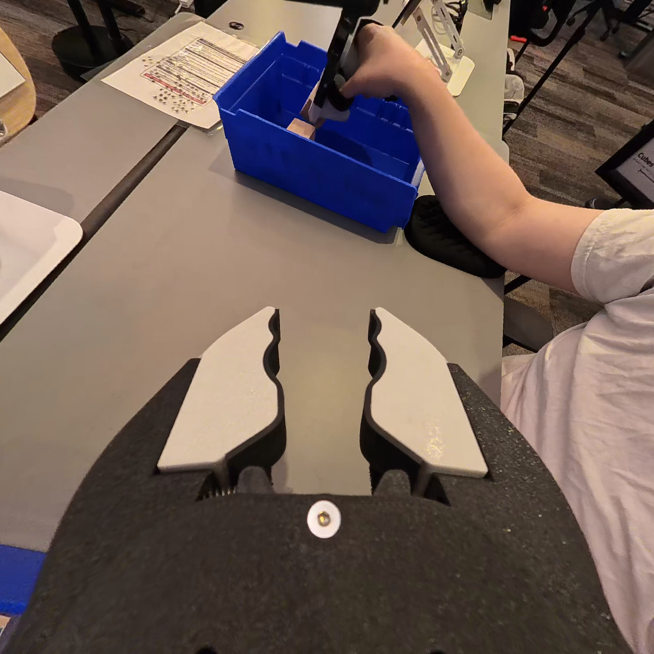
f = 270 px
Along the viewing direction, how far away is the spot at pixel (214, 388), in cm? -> 8.1 centimeters.
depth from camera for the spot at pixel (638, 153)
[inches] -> I'd estimate 21.5 inches.
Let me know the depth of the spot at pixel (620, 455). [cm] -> Close to 26.0 centimeters.
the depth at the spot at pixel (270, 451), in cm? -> 7.2 centimeters from the camera.
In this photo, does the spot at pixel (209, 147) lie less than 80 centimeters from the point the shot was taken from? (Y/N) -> Y
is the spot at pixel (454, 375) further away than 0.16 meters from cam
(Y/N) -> N
